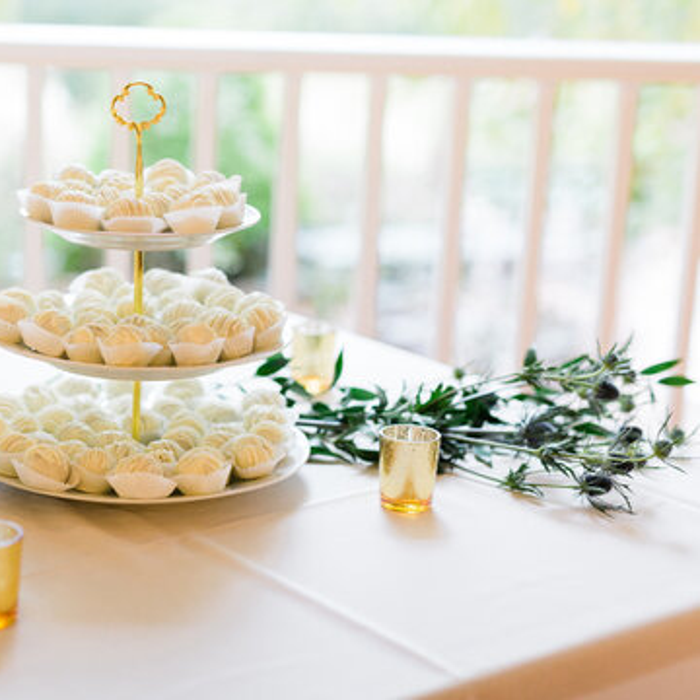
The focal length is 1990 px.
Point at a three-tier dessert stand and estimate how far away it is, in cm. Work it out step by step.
Position in the image: (139, 288)
Edge pixels: (119, 94), (181, 498)
Apparent size = √((181 − 119)² + (498 − 94)²) = 409 px
True size ≈ 32.0 cm
Distance = focal length × true size ÷ apparent size = 1990 × 32.0 ÷ 409 = 155.7 cm
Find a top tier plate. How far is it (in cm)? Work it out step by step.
Position in the image: (146, 238)
Edge pixels: (22, 216), (257, 222)
Apparent size = √((257 − 22)² + (222 − 216)²) = 235 px
True size ≈ 18.4 cm
Distance = focal length × true size ÷ apparent size = 1990 × 18.4 ÷ 235 = 155.8 cm
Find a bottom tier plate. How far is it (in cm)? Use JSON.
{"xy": [234, 485], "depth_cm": 159.6}
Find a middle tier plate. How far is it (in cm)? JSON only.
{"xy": [135, 372], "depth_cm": 156.0}
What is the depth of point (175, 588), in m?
1.46
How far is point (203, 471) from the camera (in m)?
1.56
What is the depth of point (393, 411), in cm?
177.4
